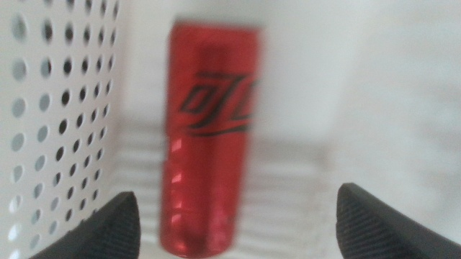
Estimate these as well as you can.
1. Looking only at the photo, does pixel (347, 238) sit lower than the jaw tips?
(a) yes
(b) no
(a) yes
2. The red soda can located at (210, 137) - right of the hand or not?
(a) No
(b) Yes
(a) No
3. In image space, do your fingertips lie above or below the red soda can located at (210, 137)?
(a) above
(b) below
(b) below
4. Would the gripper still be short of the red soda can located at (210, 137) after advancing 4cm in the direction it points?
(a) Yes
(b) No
(a) Yes
